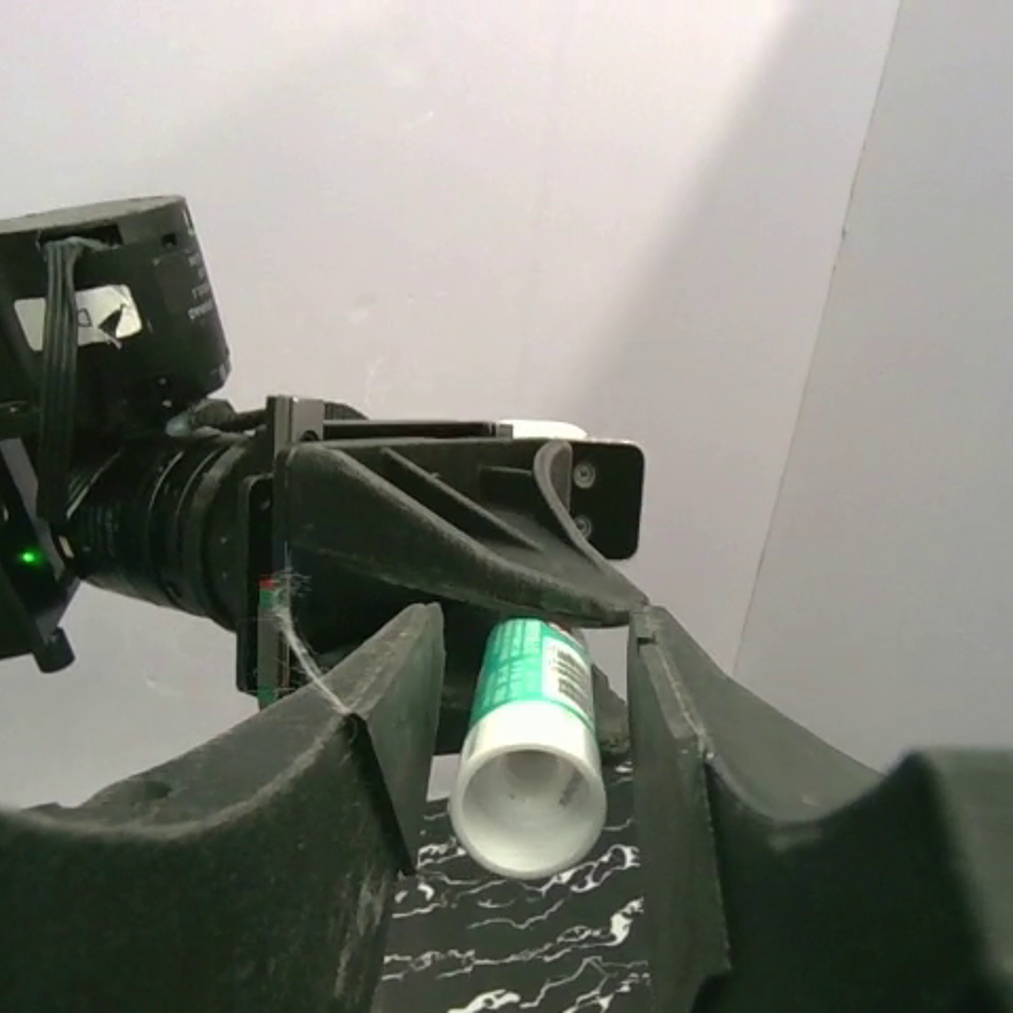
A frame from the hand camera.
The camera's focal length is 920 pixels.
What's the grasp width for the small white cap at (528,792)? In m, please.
0.020
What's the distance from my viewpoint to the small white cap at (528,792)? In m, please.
0.122
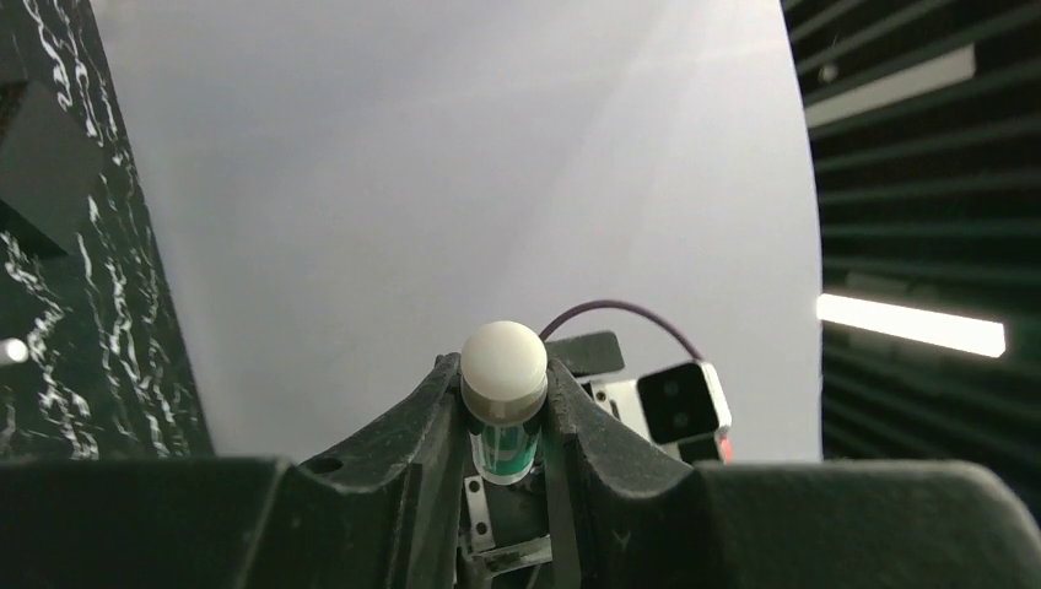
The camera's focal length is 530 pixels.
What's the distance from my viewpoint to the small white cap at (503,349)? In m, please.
0.107
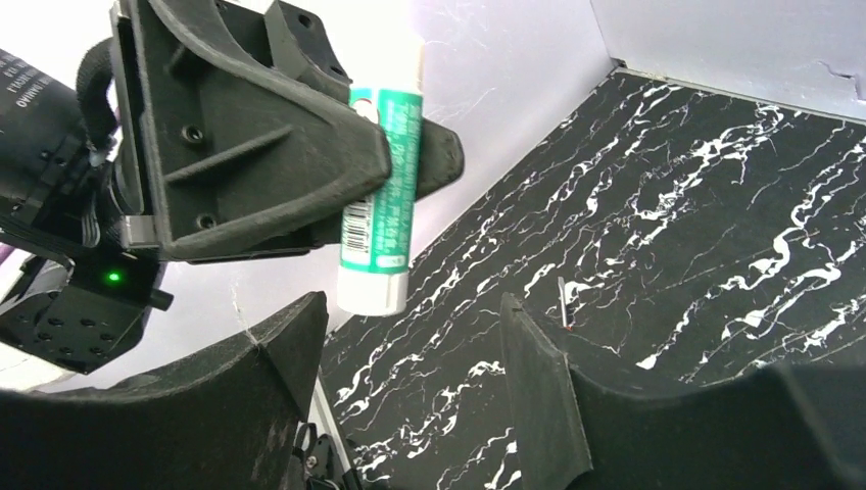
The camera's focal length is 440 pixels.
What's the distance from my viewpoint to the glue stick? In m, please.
0.112
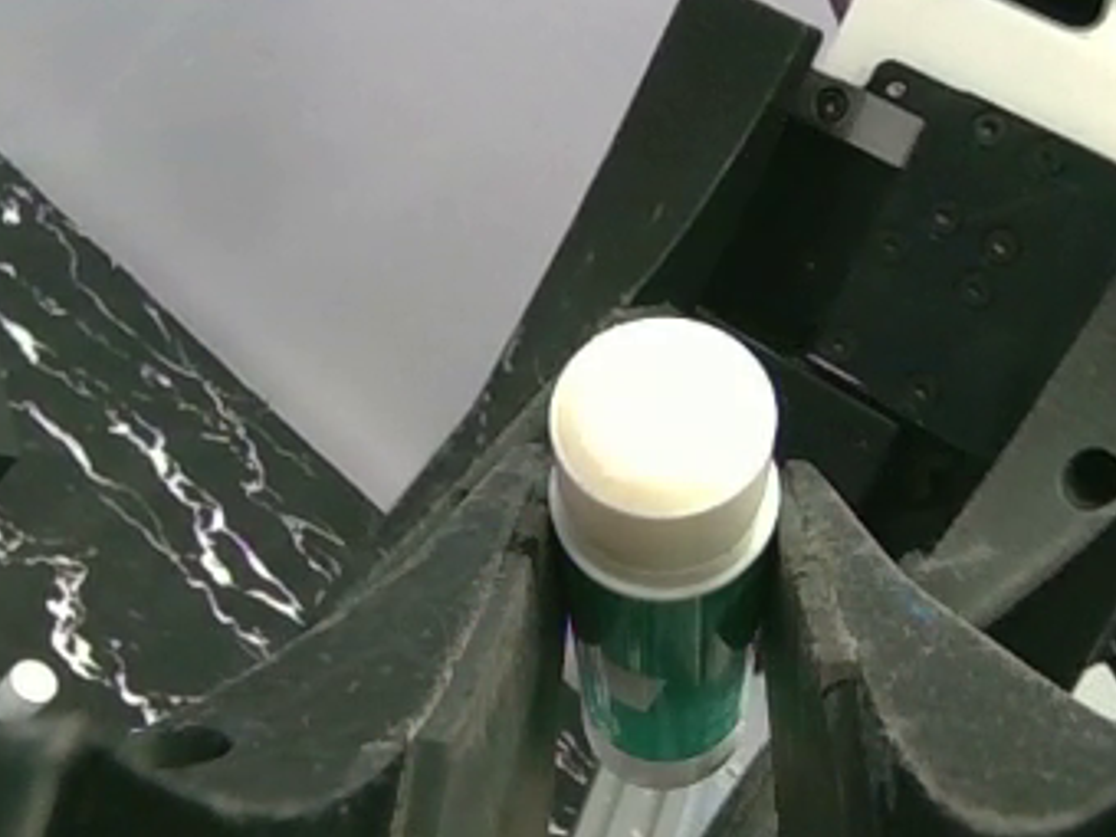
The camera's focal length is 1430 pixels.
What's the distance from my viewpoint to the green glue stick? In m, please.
0.108
